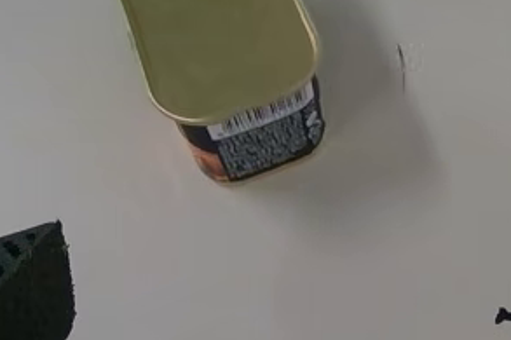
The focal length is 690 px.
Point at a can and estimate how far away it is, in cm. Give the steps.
Position in the image: (225, 39)
Edges: (138, 54), (300, 0)
Apparent span = √((300 − 138)² + (54 − 0)²) = 171 px
Actual span ≈ 5.6 cm
Distance from the camera = focal length × actual span / apparent span = 690 × 5.6 / 171 = 22.6 cm
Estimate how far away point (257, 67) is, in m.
0.218
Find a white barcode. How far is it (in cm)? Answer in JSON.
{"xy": [245, 121], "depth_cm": 22.1}
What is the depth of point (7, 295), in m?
0.099
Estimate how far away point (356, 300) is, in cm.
23.5
